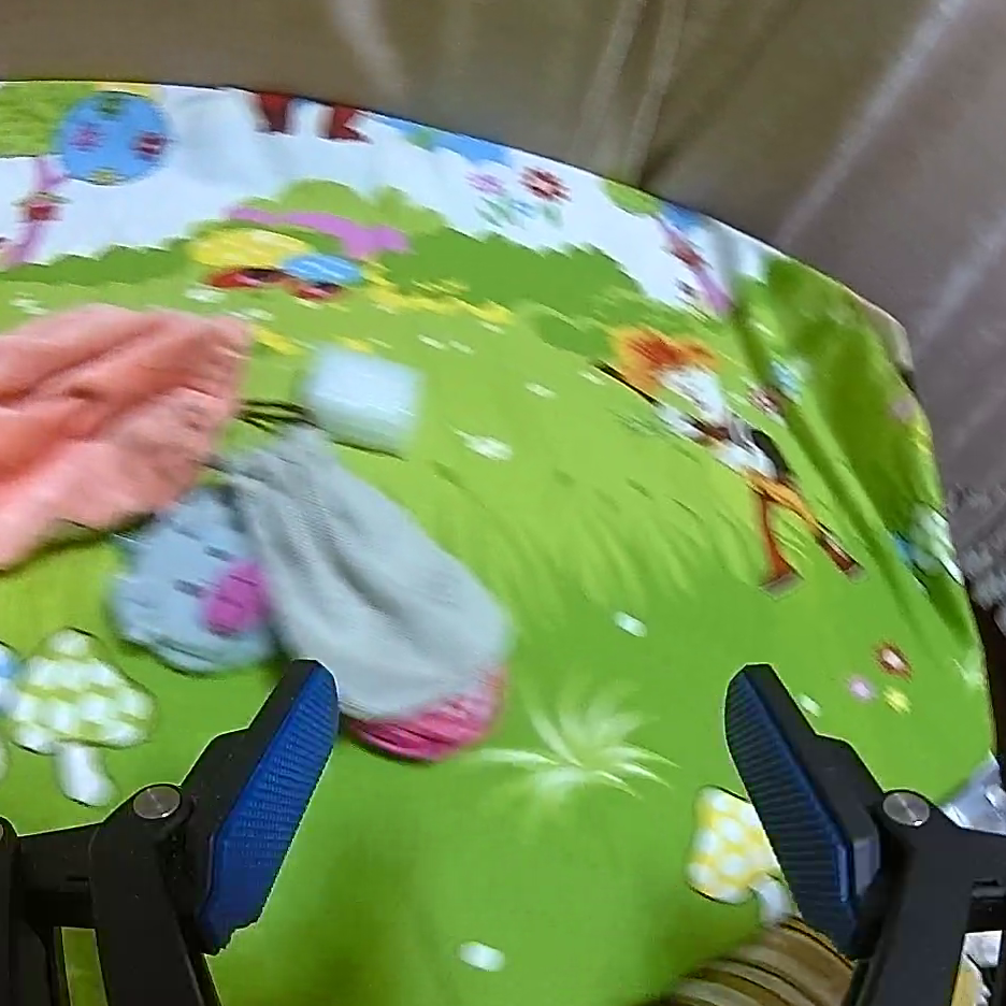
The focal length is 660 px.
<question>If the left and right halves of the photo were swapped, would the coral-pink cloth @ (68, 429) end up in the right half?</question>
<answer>yes</answer>
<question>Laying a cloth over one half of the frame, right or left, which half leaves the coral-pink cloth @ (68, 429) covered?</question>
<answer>left</answer>
